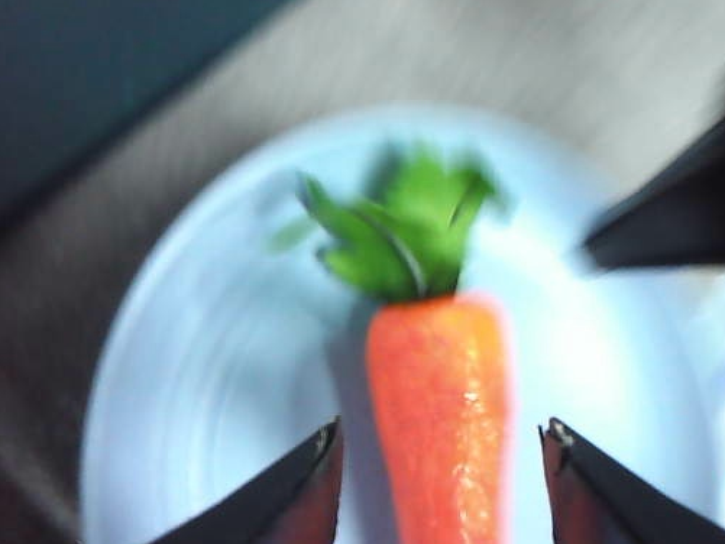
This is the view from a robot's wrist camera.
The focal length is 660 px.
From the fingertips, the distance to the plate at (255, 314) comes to 0.125m.
